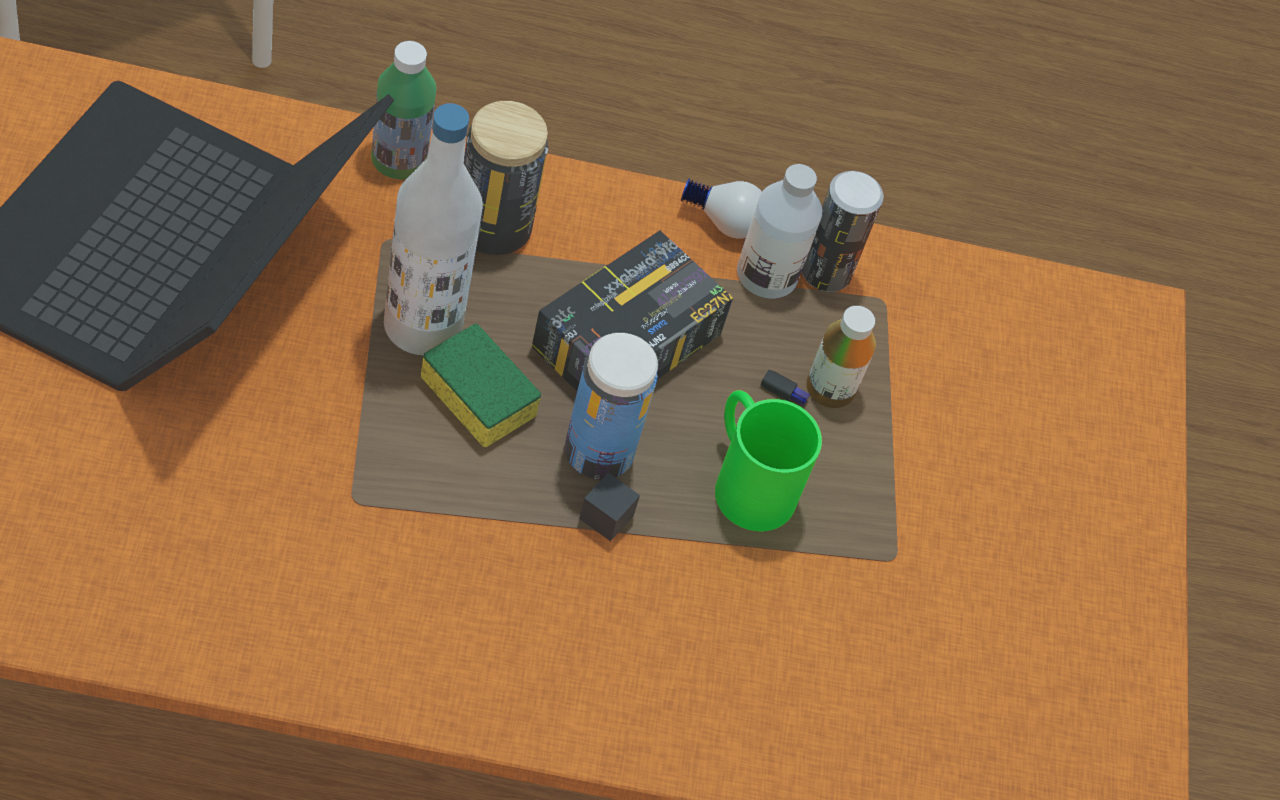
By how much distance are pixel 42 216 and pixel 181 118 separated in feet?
0.591

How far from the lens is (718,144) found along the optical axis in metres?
3.284

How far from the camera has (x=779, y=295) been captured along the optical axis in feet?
7.165

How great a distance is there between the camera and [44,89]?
2186 mm

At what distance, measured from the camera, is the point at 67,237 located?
207.6 cm

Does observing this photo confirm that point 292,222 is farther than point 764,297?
No

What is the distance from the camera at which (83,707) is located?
2625 millimetres

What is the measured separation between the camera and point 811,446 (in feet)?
6.544

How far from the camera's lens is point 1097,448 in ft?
7.051

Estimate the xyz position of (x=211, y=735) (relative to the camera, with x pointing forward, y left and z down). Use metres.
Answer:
(2.632, 0.515, 0.403)

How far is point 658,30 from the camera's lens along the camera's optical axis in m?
3.395

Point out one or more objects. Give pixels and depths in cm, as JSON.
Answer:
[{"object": "jar", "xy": [611, 405], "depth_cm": 192.6}, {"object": "sponge", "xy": [480, 385], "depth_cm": 202.5}]

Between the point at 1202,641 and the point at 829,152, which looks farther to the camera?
the point at 829,152

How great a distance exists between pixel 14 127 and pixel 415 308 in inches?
18.39

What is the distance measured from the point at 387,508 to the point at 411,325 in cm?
17.9

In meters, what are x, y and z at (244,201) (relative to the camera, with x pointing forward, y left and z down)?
(2.132, 0.385, -0.193)

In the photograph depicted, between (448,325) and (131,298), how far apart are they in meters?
0.298

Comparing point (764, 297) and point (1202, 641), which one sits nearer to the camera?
point (764, 297)
